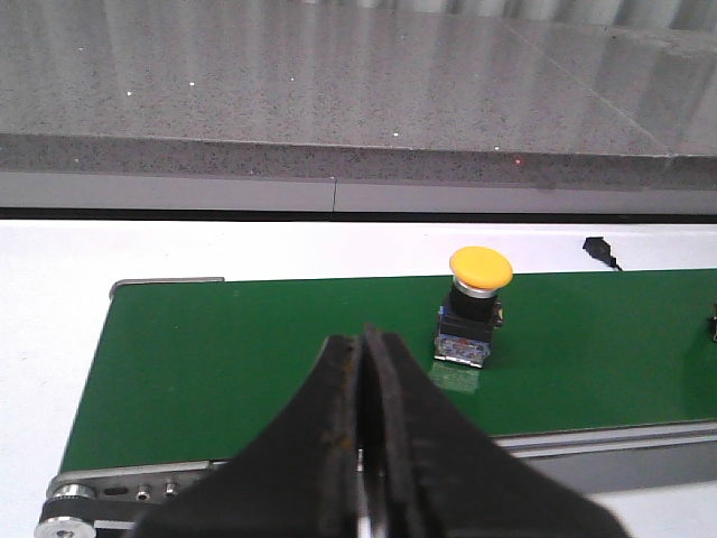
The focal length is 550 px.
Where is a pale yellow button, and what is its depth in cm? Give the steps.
Pixel: (482, 268)
Opposite edges: (452, 268), (511, 268)
Size in the image = 511 − 452 = 59 px
Physical size ≈ 3.6 cm
Depth = focal length × physical size / size in the image = 550 × 3.6 / 59 = 33.6 cm
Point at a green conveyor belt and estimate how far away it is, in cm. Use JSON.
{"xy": [197, 364], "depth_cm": 34.6}
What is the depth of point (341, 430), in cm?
7.8
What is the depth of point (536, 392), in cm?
34.9
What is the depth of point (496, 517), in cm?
5.7
